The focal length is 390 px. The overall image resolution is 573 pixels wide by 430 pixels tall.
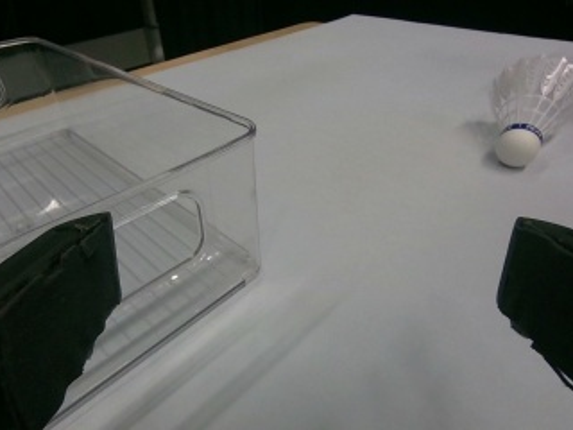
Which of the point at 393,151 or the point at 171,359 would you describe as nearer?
the point at 171,359

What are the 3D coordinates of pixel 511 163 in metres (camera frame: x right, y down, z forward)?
(0.153, -0.035, 0.269)

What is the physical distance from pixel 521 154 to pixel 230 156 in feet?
0.70

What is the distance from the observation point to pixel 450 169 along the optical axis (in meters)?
0.28

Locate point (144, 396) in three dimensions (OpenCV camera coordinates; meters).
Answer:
(-0.055, 0.070, 0.146)

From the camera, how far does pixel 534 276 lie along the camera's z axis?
0.267 ft

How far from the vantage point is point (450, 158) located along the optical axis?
0.944ft

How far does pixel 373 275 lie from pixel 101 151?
0.23 metres

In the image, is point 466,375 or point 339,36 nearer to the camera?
point 466,375

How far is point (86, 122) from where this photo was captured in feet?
0.95

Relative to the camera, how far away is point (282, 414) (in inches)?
5.59

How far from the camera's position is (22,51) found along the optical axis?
0.931 feet

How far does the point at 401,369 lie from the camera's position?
6.17 inches

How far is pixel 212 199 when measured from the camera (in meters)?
0.15

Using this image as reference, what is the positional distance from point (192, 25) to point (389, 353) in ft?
6.44

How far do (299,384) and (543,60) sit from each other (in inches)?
11.21

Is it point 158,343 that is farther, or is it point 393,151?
point 393,151

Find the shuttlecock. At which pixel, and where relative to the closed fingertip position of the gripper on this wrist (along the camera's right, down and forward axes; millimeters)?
[532,99], offset (166, -88, 161)
